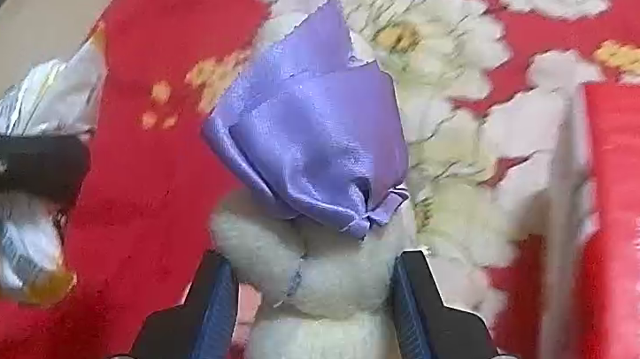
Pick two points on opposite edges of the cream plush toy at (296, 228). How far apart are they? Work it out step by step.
Actual span ≈ 4.5 cm
Edges: (211, 237), (412, 218)
Span in the image = √((412 − 211)² + (237 − 218)²) = 202 px
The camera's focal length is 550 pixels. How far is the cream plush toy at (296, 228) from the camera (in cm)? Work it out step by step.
Distance from the camera = focal length × actual span ÷ span in the image = 550 × 4.5 ÷ 202 = 12.3 cm
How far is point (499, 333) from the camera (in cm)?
24.7
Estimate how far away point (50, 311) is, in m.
0.32
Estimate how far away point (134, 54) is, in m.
0.48
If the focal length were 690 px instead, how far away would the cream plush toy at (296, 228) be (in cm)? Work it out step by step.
Distance from the camera = focal length × actual span ÷ span in the image = 690 × 4.5 ÷ 202 = 15.4 cm
